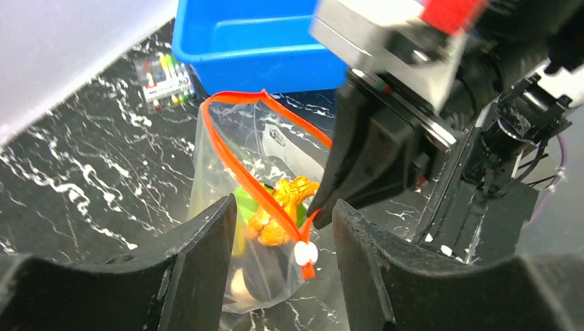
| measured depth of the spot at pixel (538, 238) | 0.444m |
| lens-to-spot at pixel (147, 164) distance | 0.518m |
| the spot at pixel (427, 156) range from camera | 0.197m |
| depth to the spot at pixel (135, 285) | 0.055m |
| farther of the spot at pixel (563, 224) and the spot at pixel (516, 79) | the spot at pixel (563, 224) |
